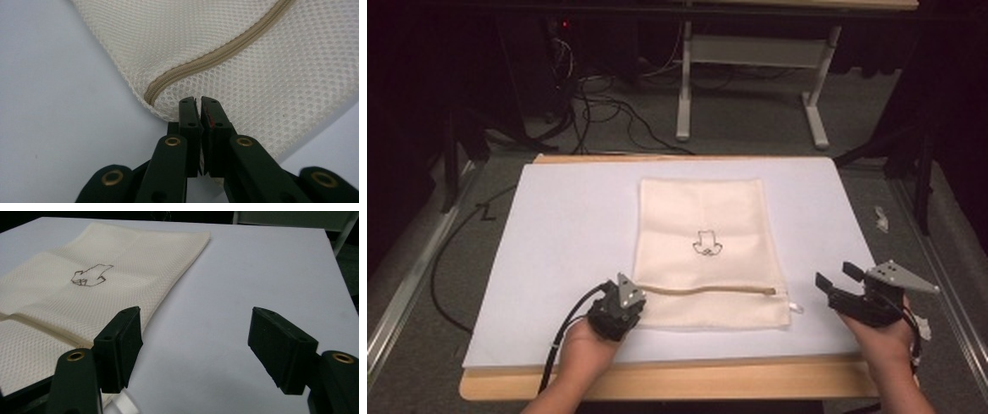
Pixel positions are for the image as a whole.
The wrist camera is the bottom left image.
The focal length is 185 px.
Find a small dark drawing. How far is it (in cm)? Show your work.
Location: (91, 275)
Edge pixels: (72, 282), (105, 272)
Apparent span = √((105 - 72)² + (282 - 272)²) = 34 px
Physical span ≈ 5.3 cm
Distance = focal length × physical span / apparent span = 185 × 5.3 / 34 = 28.8 cm
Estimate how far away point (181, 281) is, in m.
0.278
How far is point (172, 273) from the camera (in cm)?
28.6
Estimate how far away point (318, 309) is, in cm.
21.9
